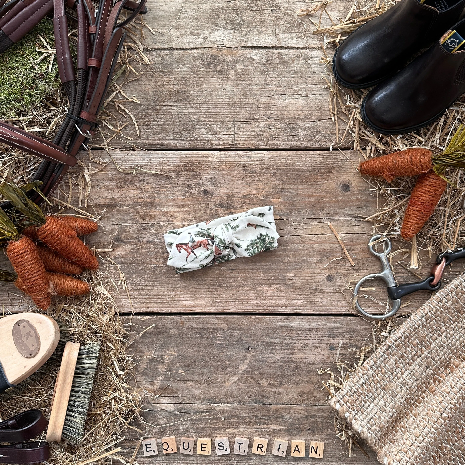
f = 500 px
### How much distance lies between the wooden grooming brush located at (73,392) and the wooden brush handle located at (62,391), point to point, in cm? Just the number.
1.4

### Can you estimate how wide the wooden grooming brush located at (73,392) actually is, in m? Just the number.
0.043

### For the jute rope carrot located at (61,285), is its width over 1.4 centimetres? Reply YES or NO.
YES

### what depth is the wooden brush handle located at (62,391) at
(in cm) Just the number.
60.4

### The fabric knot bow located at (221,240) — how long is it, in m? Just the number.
0.136

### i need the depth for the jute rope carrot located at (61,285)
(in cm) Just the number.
60.3

